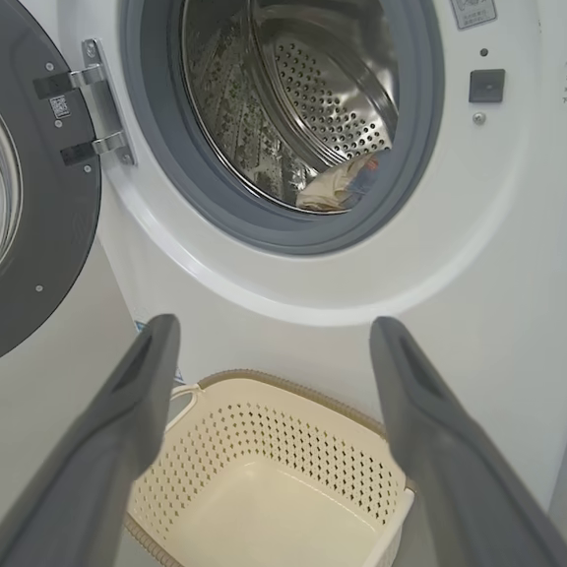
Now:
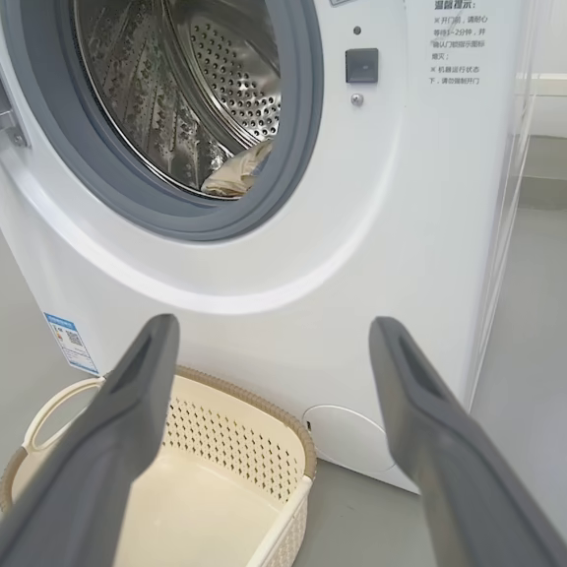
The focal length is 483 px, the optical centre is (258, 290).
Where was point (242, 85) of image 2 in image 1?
[325, 101]
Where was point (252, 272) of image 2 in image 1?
[351, 285]
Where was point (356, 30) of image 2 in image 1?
[483, 52]
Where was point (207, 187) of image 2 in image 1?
[302, 202]
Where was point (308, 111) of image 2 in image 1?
[425, 129]
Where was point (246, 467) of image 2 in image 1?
[334, 478]
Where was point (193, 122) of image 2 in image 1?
[275, 138]
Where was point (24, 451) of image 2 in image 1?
hidden
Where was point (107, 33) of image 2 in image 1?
[201, 56]
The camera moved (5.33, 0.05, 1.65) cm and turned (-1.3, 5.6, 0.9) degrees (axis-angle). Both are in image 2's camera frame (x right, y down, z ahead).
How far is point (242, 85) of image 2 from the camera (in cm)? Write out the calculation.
In image 1: (325, 101)
Lens distortion: small
Corrected for the turn = (325, 101) rotated by (1.3, -5.6, -0.9) degrees = (275, 89)
Disparity in x = 275 − 242 = 33 px
Pixels from centre = 275 − 258 = 17 px
Depth = (focal length × move right − pixels from centre × move ahead) ÷ disparity = (483 × 5.33 − 17 × 1.65) ÷ 33 = (2574.39 − 28.05) ÷ 33 = 2546.34 ÷ 33 = 77.2 cm
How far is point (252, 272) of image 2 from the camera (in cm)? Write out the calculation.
In image 1: (351, 285)
Lens distortion: small
Corrected for the turn = (351, 285) rotated by (1.3, -5.6, -0.9) degrees = (303, 273)
Disparity in x = 303 − 252 = 51 px
Pixels from centre = 303 − 258 = 45 px
Depth = (focal length × move right − pixels from centre × move ahead) ÷ disparity = (483 × 5.33 − 45 × 1.65) ÷ 51 = (2574.39 − 74.25) ÷ 51 = 2500.14 ÷ 51 = 49.0 cm
